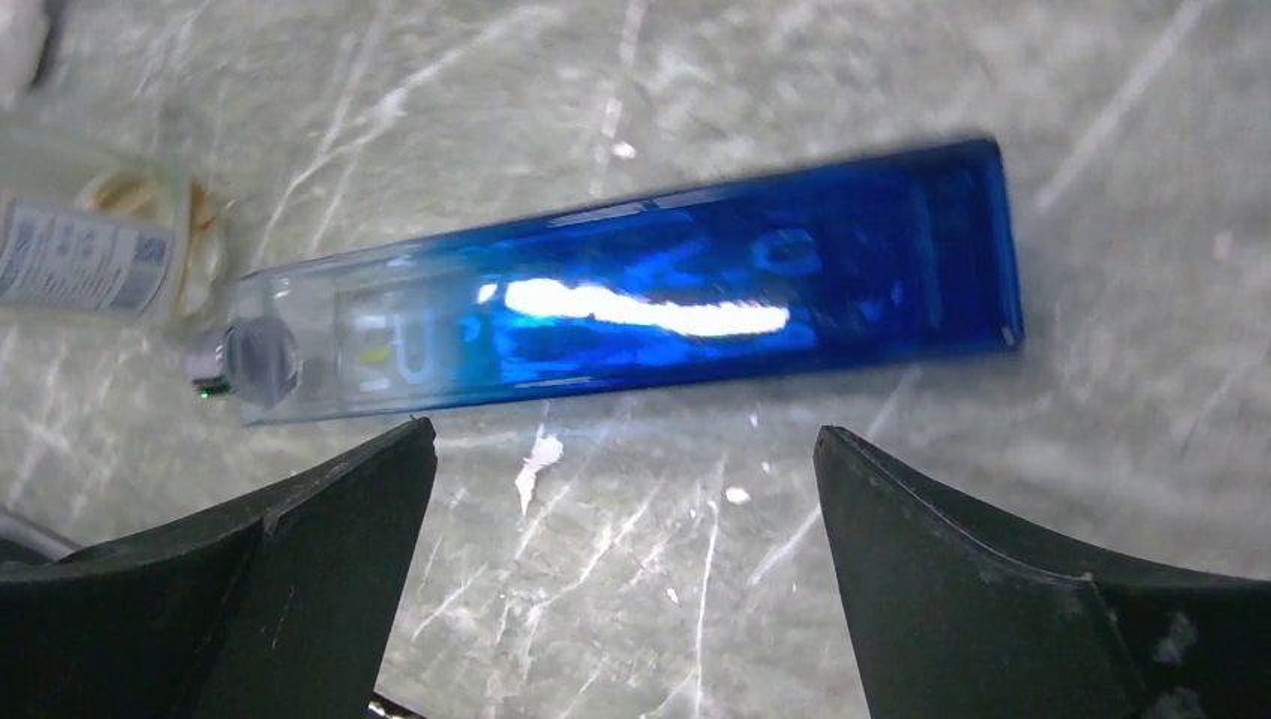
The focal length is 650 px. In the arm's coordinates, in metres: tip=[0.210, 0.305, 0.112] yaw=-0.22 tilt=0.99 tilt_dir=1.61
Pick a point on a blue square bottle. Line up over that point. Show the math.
Blue square bottle: pixel (630, 306)
Where the gripper would land: (731, 424)
Error right in the picture ~ -0.020 m
Error up in the picture ~ 0.038 m
Picture right, in the arm's axes = (cos(yaw), sin(yaw)) = (cos(-0.22), sin(-0.22)) = (0.976, -0.218)
Picture up, in the arm's axes = (-sin(yaw), cos(yaw)) = (0.218, 0.976)
Move = error right * picture right + error up * picture up = -0.020 * (0.976, -0.218) + 0.038 * (0.218, 0.976) = (-0.011, 0.041) m
New position = tip + move = (0.210, 0.305) + (-0.011, 0.041) = (0.199, 0.346) m
Length of the move = sqrt((-0.011)**2 + 0.041**2) = 0.042 m
Already lined up (within 0.02 m)? 0.042 >= 0.02, so no
